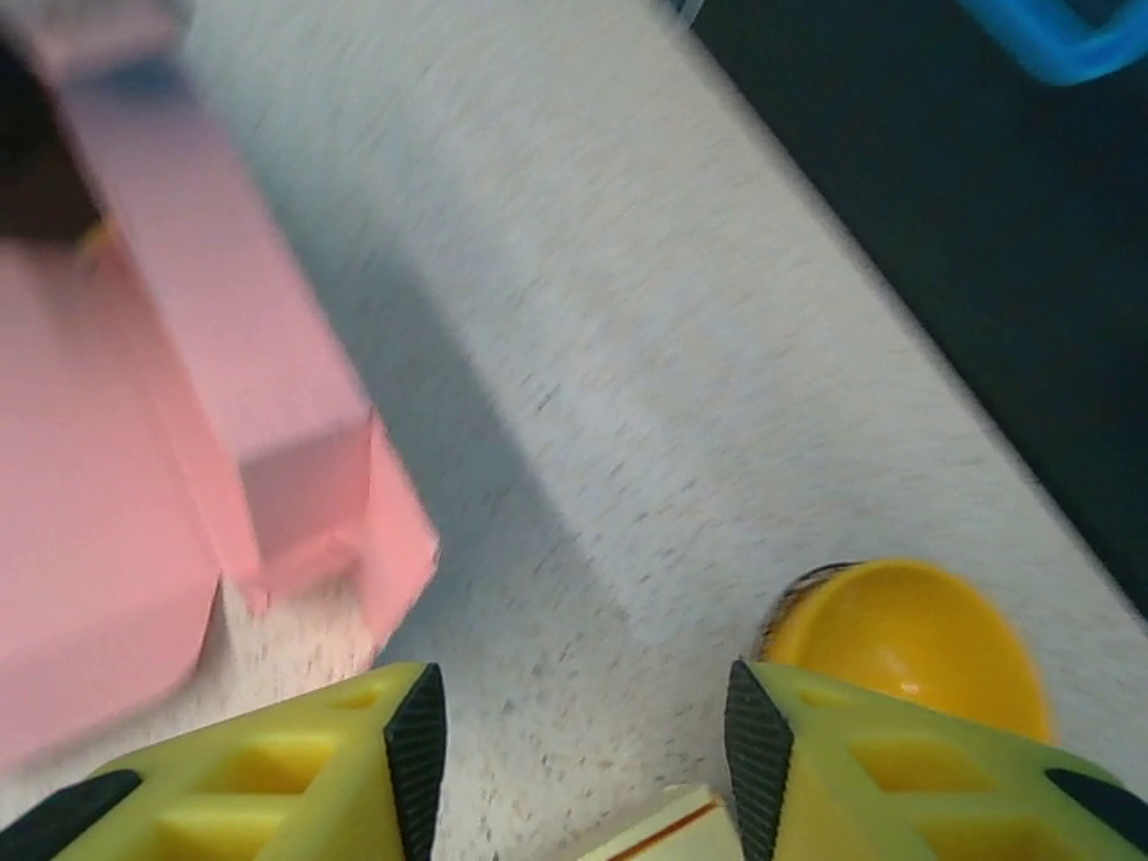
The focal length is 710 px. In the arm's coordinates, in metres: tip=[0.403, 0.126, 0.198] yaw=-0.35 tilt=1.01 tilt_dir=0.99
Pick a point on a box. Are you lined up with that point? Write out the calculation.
Box: at (108, 539)
Going straight down, the gripper lands at: (403, 780)
Error right in the image: about -0.112 m
Error up in the image: about 0.074 m
Image right, in the arm's axes = (cos(yaw), sin(yaw)) = (cos(-0.35), sin(-0.35)) = (0.939, -0.343)
Image up, in the arm's axes = (-sin(yaw), cos(yaw)) = (0.343, 0.939)
Move = error right * image right + error up * image up = -0.112 * (0.939, -0.343) + 0.074 * (0.343, 0.939) = (-0.080, 0.108) m
Target = tip + move = (0.403, 0.126) + (-0.080, 0.108) = (0.323, 0.234) m
Length of the move = sqrt((-0.080)^2 + 0.108^2) = 0.134 m
Lined up (within 0.02 m)? 0.134 >= 0.02, so no
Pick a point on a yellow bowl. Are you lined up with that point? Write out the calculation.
Yellow bowl: at (906, 655)
Going straight down, the gripper lands at: (403, 780)
Error right in the image: about 0.182 m
Error up in the image: about 0.044 m
Image right, in the arm's axes = (cos(yaw), sin(yaw)) = (cos(-0.35), sin(-0.35)) = (0.939, -0.343)
Image up, in the arm's axes = (-sin(yaw), cos(yaw)) = (0.343, 0.939)
Move = error right * image right + error up * image up = 0.182 * (0.939, -0.343) + 0.044 * (0.343, 0.939) = (0.186, -0.021) m
Target = tip + move = (0.403, 0.126) + (0.186, -0.021) = (0.589, 0.105) m
Length of the move = sqrt(0.186^2 + (-0.021)^2) = 0.187 m
Lined up (within 0.02 m)? 0.187 >= 0.02, so no
